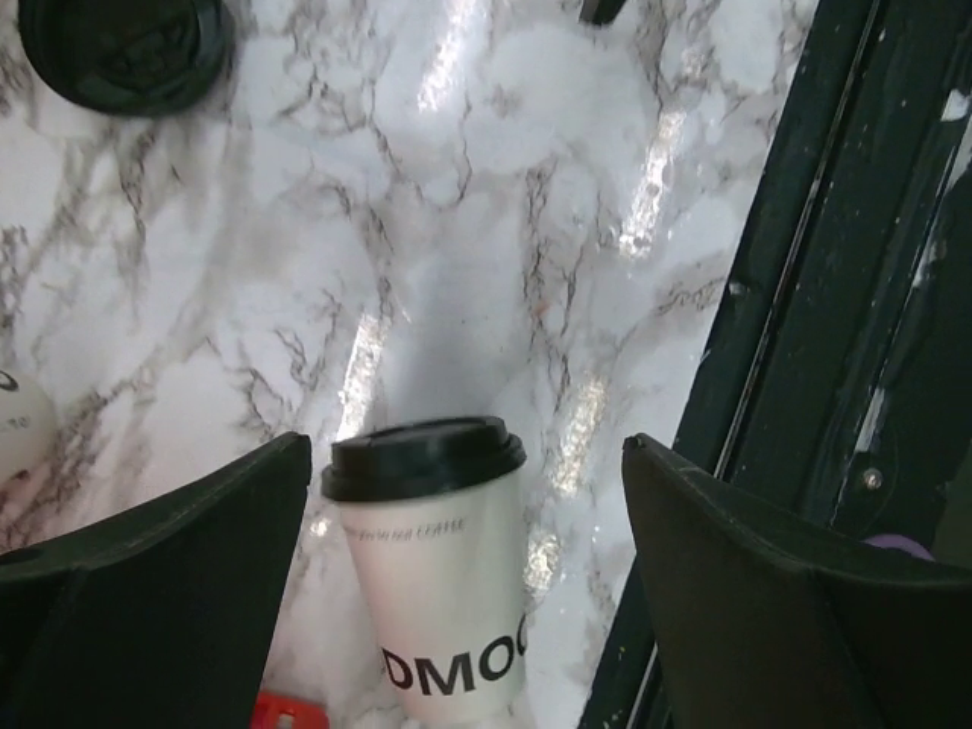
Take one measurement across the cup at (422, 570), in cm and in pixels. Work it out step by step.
True size ≈ 6.8 cm
Endpoints: (358, 571), (523, 570)
Apparent size = √((523 − 358)² + (571 − 570)²) = 165 px
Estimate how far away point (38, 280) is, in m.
0.296
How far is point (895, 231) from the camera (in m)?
0.321
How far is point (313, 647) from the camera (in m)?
0.321
